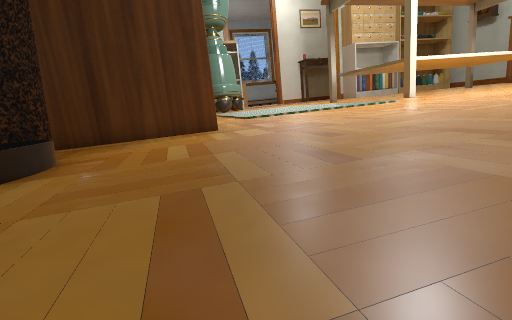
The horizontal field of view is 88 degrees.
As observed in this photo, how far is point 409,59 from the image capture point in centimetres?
142.7

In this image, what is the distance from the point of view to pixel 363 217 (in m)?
0.105

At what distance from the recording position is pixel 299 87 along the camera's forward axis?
549.1 centimetres

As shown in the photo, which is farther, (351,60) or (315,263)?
(351,60)

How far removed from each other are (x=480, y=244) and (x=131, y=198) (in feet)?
0.534

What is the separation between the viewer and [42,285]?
8.2 centimetres

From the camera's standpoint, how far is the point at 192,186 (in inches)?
6.78

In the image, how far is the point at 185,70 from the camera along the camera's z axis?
0.544 m

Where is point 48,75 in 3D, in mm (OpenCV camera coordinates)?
(-372, -152, 479)

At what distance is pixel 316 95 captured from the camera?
18.473 feet

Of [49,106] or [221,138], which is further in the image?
[49,106]

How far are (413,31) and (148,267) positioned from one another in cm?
172.3

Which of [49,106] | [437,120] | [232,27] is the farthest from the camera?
[232,27]

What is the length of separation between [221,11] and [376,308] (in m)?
2.743

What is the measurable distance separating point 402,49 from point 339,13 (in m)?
1.233

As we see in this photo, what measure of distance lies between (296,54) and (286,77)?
1.630ft

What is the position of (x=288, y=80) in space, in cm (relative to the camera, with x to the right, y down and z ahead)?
(65.7, -160.6, 539.7)

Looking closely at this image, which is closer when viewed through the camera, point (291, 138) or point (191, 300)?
point (191, 300)

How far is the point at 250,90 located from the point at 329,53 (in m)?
6.095

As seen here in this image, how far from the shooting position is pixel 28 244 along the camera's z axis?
111mm

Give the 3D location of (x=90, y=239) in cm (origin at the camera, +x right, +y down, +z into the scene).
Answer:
(-6.8, 3.3, 11.0)

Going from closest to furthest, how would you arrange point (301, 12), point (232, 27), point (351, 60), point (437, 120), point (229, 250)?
1. point (229, 250)
2. point (437, 120)
3. point (351, 60)
4. point (301, 12)
5. point (232, 27)

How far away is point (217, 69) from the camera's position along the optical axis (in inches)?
95.83
